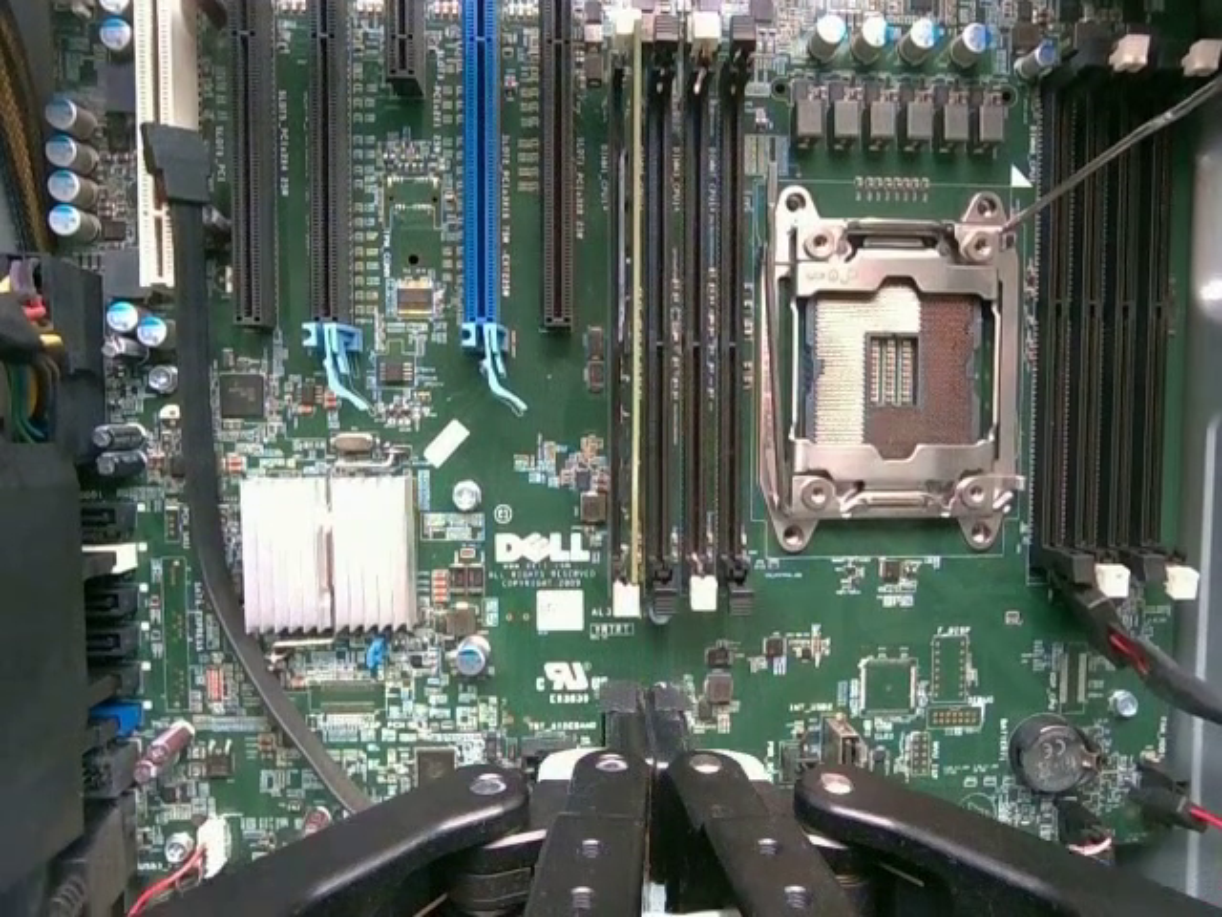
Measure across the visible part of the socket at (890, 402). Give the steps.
Actual span ≈ 8.3 cm
Edge pixels: (888, 223), (892, 517)
Span in pixels = sqrt((892 - 888)^2 + (517 - 223)^2) = 294 px
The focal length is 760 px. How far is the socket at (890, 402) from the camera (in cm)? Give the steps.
Distance = focal length * actual span / span in pixels = 760 * 8.3 / 294 = 21.5 cm
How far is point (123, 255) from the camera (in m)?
0.199
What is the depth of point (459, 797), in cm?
9.5
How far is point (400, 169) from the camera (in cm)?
20.6
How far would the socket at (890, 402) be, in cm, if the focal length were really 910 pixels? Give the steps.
Distance = focal length * actual span / span in pixels = 910 * 8.3 / 294 = 25.7 cm
